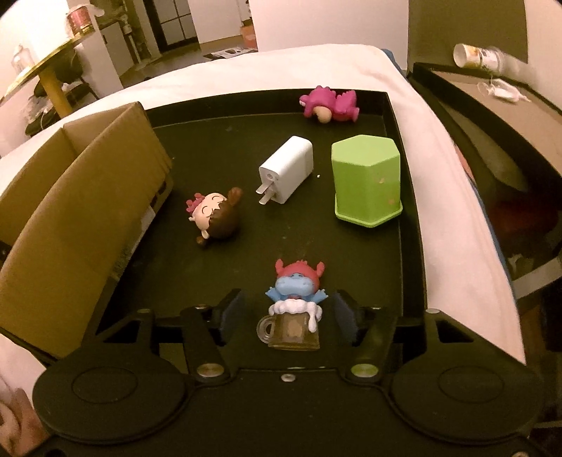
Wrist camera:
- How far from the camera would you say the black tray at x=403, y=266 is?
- 0.157 m
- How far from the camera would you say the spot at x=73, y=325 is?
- 0.118 m
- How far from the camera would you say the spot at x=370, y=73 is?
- 0.325 m
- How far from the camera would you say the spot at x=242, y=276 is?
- 0.173 m
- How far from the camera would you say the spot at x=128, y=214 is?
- 0.168 m
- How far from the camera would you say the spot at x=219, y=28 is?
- 1.810 m
